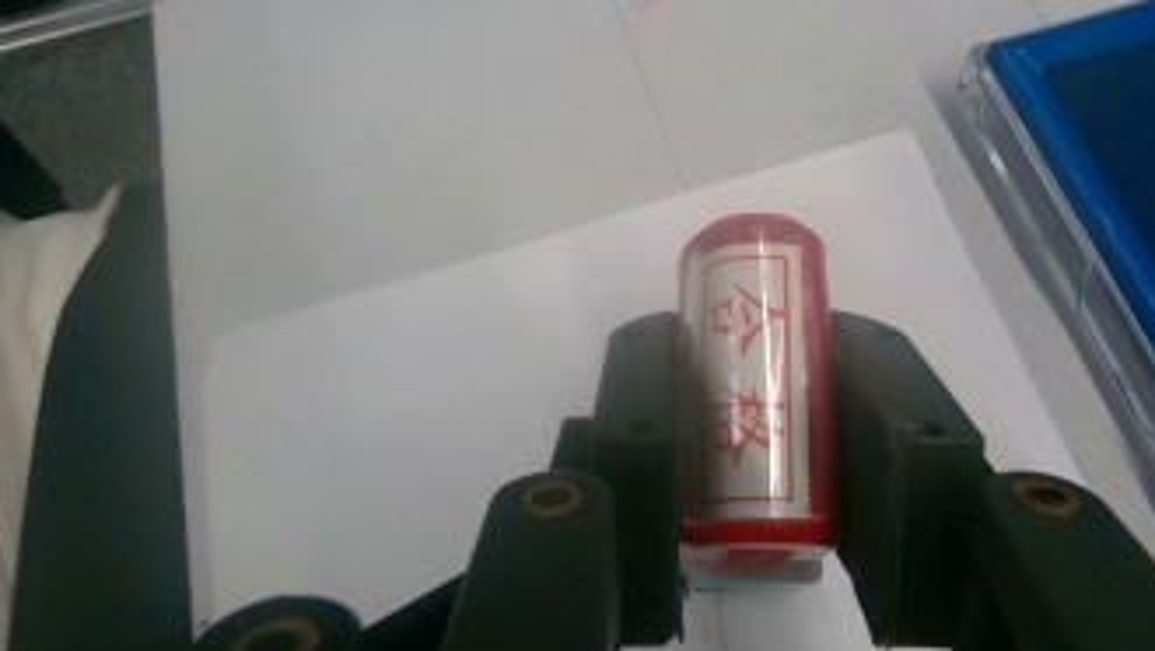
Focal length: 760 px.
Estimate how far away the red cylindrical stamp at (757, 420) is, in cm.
9.6
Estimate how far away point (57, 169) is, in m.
0.95
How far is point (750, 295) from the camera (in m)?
0.10
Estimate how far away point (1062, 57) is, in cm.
15.0
